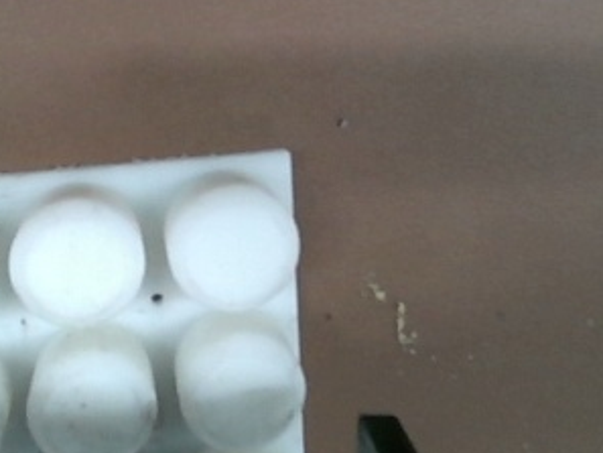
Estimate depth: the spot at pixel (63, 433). 6.5 in
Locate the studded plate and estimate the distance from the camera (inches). (19, 324), 6.7 in
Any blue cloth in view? no
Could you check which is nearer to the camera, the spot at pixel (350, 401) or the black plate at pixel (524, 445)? can't see any black plate
